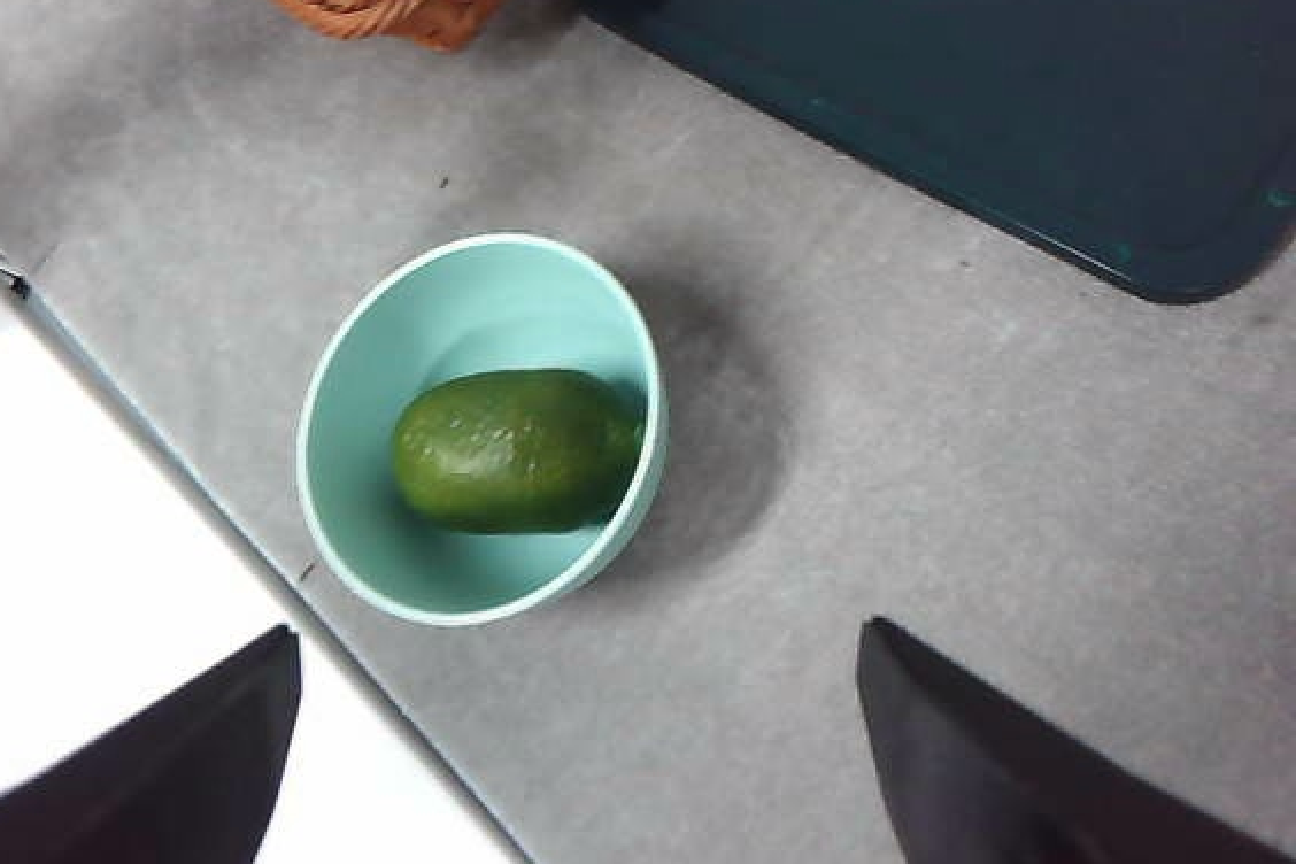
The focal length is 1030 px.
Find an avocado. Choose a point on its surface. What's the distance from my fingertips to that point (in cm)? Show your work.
Where the fingertips would meet: at (587, 654), depth ≈ 12.3 cm
Avocado: at (515, 453), depth ≈ 30.3 cm
Ahead = object depth - fingertip depth = 30.3 - 12.3 = 18.0 cm
Right of the fingertips ≈ -2.0 cm
Down from the fingertips ≈ -1.6 cm
Total distance = √(ahead² + right² + down²) = √(18.0² + (-2.0)² + (-1.6)²) = 18.2 cm
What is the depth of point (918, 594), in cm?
29.9
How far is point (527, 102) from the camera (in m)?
0.404
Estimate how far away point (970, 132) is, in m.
0.329
